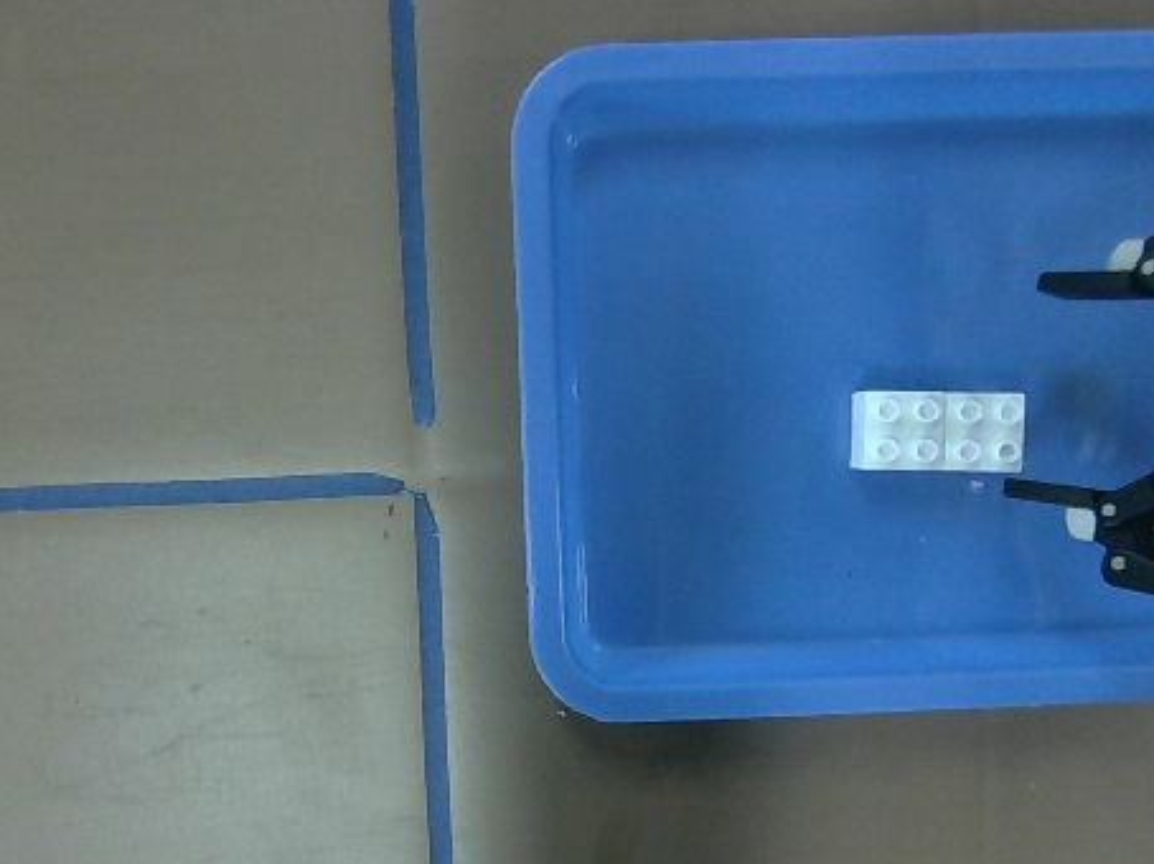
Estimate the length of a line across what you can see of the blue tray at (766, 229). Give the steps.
True span ≈ 26.2 cm
Edge pixels: (912, 39), (939, 704)
Apparent span = √((939 - 912)² + (704 - 39)²) = 666 px
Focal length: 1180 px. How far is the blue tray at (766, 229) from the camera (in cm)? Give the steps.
Depth = focal length · true span / apparent span = 1180 · 26.2 / 666 = 46.4 cm
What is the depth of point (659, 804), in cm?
50.9
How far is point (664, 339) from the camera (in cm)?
49.3
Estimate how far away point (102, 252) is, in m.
0.49
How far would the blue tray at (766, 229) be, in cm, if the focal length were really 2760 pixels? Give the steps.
Depth = focal length · true span / apparent span = 2760 · 26.2 / 666 = 108.6 cm
